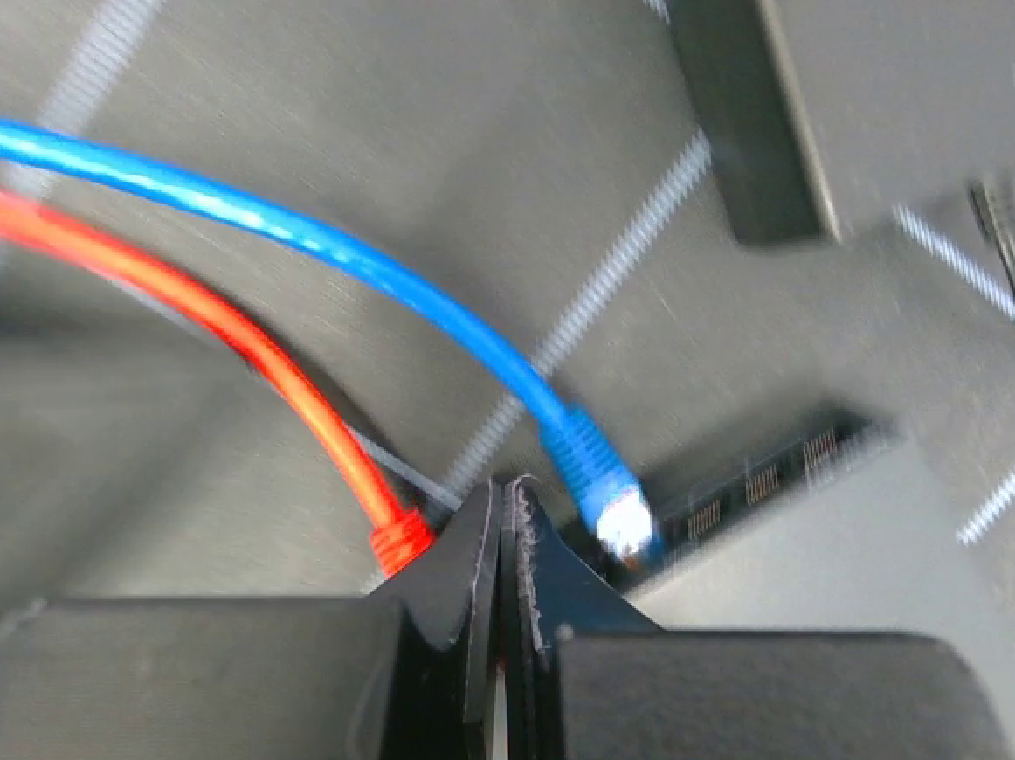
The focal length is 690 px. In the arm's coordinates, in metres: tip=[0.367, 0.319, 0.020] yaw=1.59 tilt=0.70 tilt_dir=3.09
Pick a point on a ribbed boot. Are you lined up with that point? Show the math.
Ribbed boot: pixel (397, 538)
Where the gripper would land if it went straight down: (499, 501)
Gap right in the picture ~ -0.021 m
Gap up in the picture ~ -0.007 m
Picture right, in the arm's axes = (cos(yaw), sin(yaw)) = (cos(1.59), sin(1.59)) = (-0.019, 1.000)
Picture up, in the arm's axes = (-sin(yaw), cos(yaw)) = (-1.000, -0.019)
Move = gap right * picture right + gap up * picture up = -0.021 * (-0.019, 1.000) + (-0.007) * (-1.000, -0.019) = (0.007, -0.021) m
New position = tip + move = (0.367, 0.319) + (0.007, -0.021) = (0.374, 0.298) m
Distance to move = sqrt(0.007**2 + (-0.021)**2) = 0.022 m
Lined up (within 0.02 m)? 0.022 >= 0.02, so no
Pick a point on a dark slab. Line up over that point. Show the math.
Dark slab: pixel (755, 123)
Where the gripper would land if it went straight down: (499, 501)
Gap right in the picture ~ 0.042 m
Gap up in the picture ~ 0.073 m
Picture right, in the arm's axes = (cos(yaw), sin(yaw)) = (cos(1.59), sin(1.59)) = (-0.019, 1.000)
Picture up, in the arm's axes = (-sin(yaw), cos(yaw)) = (-1.000, -0.019)
Move = gap right * picture right + gap up * picture up = 0.042 * (-0.019, 1.000) + 0.073 * (-1.000, -0.019) = (-0.074, 0.041) m
New position = tip + move = (0.367, 0.319) + (-0.074, 0.041) = (0.293, 0.360) m
Distance to move = sqrt((-0.074)**2 + 0.041**2) = 0.085 m
Lined up already (within 0.02 m)? 0.085 >= 0.02, so no
